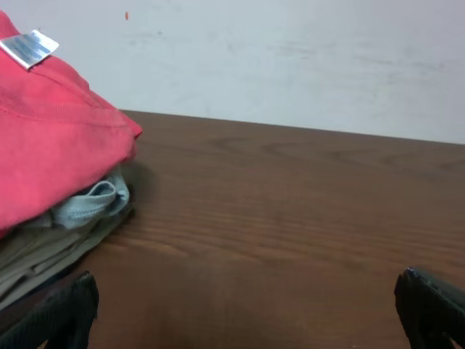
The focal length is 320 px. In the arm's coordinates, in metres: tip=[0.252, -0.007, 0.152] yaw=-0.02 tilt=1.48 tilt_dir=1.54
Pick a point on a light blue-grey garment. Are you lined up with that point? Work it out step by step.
Light blue-grey garment: pixel (101, 200)
Going straight down, the gripper lands: below the image
Error right in the image ≈ -0.107 m
Error up in the image ≈ 0.140 m
Image right, in the arm's axes = (cos(yaw), sin(yaw)) = (cos(-0.02), sin(-0.02)) = (1.000, -0.020)
Image up, in the arm's axes = (-sin(yaw), cos(yaw)) = (0.020, 1.000)
Move = error right × image right + error up × image up = -0.107 × (1.000, -0.020) + 0.140 × (0.020, 1.000) = (-0.104, 0.142) m
Goal = tip + move = (0.252, -0.007) + (-0.104, 0.142) = (0.148, 0.135) m
Distance to move = √((-0.104)² + 0.142²) = 0.176 m
Lined up (within 0.02 m)? 0.176 ≥ 0.02, so no
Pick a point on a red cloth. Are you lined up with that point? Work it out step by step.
Red cloth: pixel (31, 137)
Going straight down, the gripper lands: below the image
Error right in the image ≈ -0.156 m
Error up in the image ≈ 0.149 m
Image right, in the arm's axes = (cos(yaw), sin(yaw)) = (cos(-0.02), sin(-0.02)) = (1.000, -0.020)
Image up, in the arm's axes = (-sin(yaw), cos(yaw)) = (0.020, 1.000)
Move = error right × image right + error up × image up = -0.156 × (1.000, -0.020) + 0.149 × (0.020, 1.000) = (-0.153, 0.152) m
Goal = tip + move = (0.252, -0.007) + (-0.153, 0.152) = (0.099, 0.145) m
Distance to move = √((-0.153)² + 0.152²) = 0.216 m
Lined up (within 0.02 m)? 0.216 ≥ 0.02, so no
